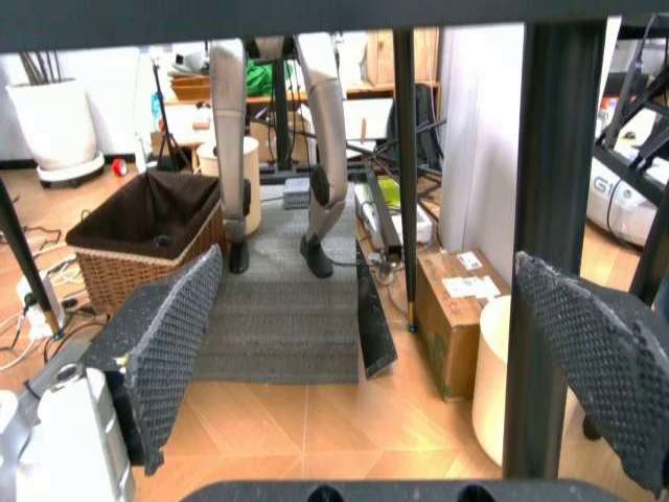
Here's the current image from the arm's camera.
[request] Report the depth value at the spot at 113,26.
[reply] 15.3cm or so.
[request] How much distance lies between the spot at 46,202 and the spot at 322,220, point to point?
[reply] It comes to 199.8cm.
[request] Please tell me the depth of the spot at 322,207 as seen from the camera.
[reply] It's roughly 103.4cm from the lens.
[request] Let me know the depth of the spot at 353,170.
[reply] Roughly 188.4cm from the viewpoint.
